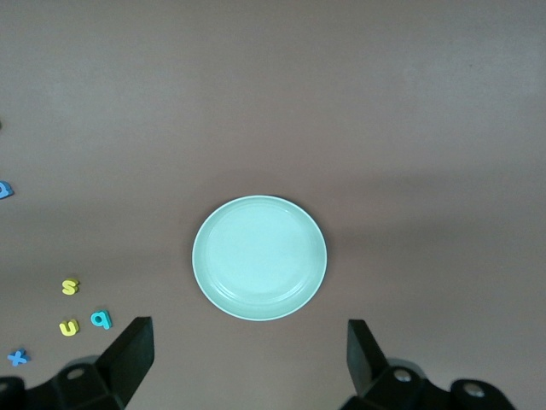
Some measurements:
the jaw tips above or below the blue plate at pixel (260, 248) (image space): Below.
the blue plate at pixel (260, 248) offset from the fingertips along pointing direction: 34.1 cm.
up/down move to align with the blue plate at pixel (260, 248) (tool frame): Down by 4.4 cm.
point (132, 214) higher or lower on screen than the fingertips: Higher.
